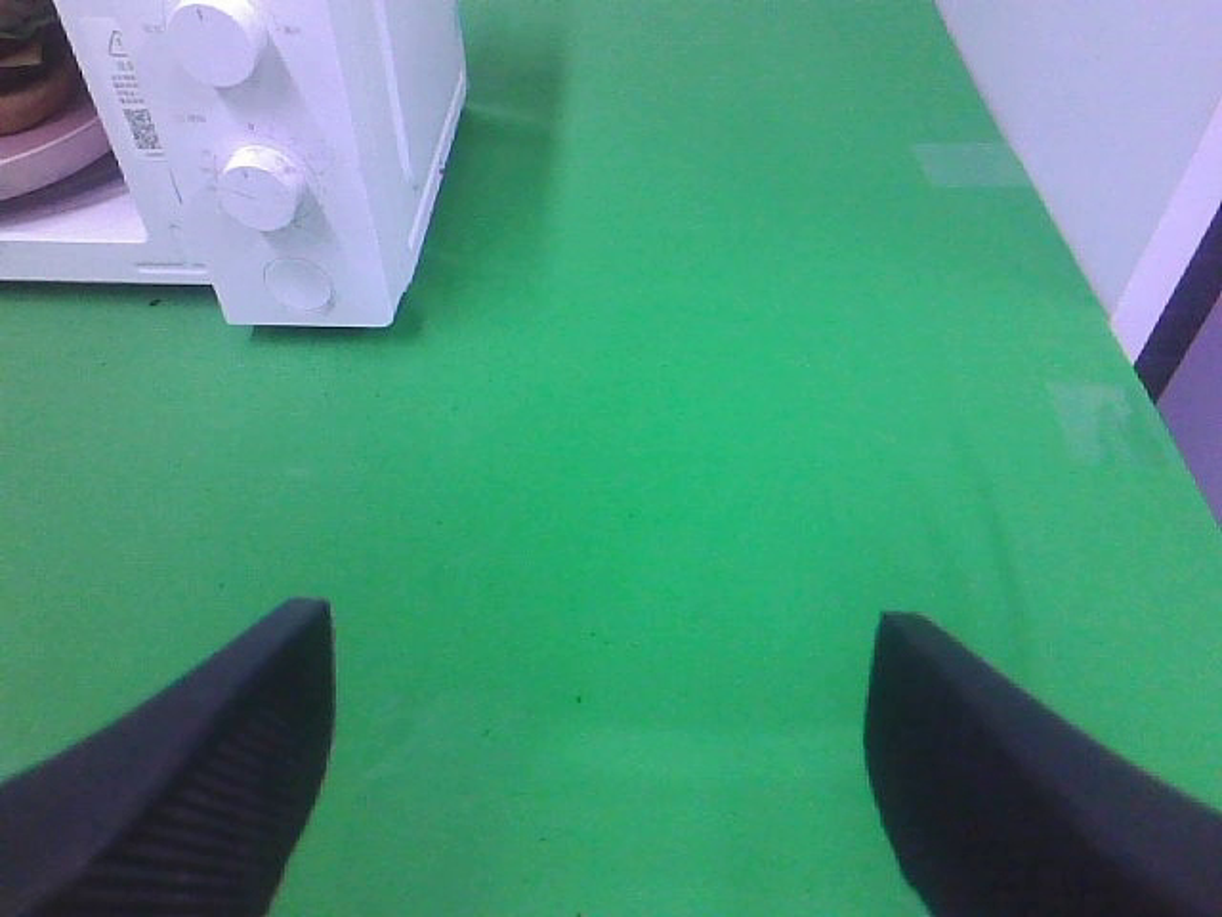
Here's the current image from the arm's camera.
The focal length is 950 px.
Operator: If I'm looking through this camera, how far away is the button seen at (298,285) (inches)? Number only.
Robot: 19.8
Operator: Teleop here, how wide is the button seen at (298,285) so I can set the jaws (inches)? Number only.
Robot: 1.3
